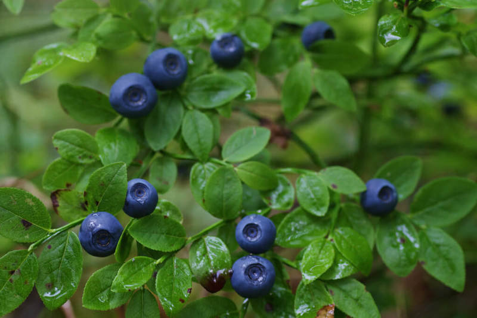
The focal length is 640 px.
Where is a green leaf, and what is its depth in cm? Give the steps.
Location: (59, 270)
Edge pixels: (50, 309), (69, 231)
Size in the image = √((69 - 50)² + (309 - 231)²) = 80 px
True size ≈ 1.3 cm
Distance = focal length × true size / size in the image = 640 × 1.3 / 80 = 10.4 cm
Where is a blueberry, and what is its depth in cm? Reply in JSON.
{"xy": [133, 95], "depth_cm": 11.5}
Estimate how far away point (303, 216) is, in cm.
11.5
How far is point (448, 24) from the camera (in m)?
0.115
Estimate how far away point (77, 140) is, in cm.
11.3
